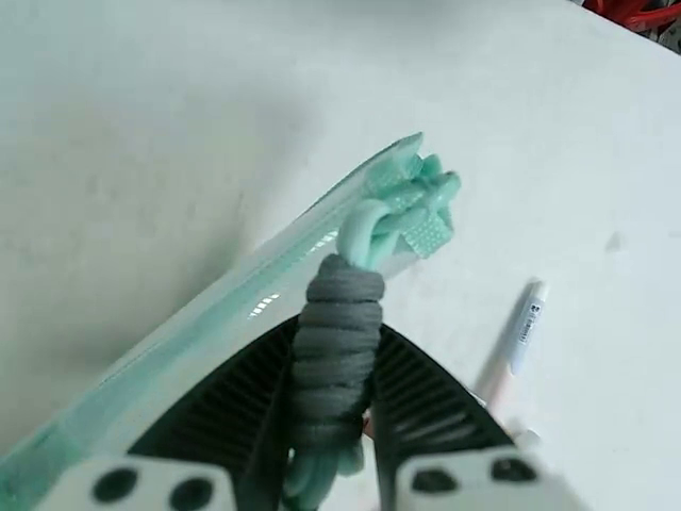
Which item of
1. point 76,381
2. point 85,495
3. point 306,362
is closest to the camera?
point 85,495

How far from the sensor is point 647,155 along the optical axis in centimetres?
37.4

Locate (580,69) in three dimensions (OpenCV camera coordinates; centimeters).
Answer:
(17.3, -14.2, 36.7)

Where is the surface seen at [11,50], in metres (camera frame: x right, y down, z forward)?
(-0.211, -0.126, 0.292)

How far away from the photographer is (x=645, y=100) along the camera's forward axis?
37.8 centimetres

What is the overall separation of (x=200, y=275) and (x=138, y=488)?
239 mm

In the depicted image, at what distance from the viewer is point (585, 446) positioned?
33.9 cm

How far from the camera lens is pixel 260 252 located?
12.12 inches

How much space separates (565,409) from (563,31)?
0.279 m

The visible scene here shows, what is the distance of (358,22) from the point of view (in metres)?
0.332

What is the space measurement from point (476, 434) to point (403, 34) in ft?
1.027

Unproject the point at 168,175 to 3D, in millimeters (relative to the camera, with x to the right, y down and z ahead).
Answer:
(-117, -51, 304)

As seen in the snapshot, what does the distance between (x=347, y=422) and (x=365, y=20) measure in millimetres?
301

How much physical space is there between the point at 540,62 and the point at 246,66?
214 millimetres

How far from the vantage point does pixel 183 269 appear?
30.1 cm

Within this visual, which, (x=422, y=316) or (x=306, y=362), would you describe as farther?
(x=422, y=316)

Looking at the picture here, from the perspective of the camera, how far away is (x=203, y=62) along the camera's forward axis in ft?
1.024

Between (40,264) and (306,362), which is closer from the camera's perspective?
(306,362)

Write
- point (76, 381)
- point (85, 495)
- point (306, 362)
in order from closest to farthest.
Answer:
point (85, 495) < point (306, 362) < point (76, 381)

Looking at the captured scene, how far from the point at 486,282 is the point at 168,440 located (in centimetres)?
28.3

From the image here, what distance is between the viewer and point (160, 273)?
29.8 cm

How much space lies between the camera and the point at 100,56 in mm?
301

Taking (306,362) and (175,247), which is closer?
(306,362)
